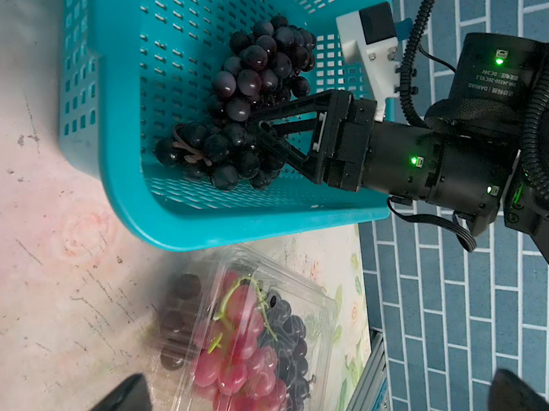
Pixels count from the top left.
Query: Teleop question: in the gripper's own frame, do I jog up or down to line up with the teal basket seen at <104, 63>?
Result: up
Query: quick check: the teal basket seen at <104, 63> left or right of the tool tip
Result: left
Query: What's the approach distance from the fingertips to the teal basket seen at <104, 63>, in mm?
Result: 54 millimeters
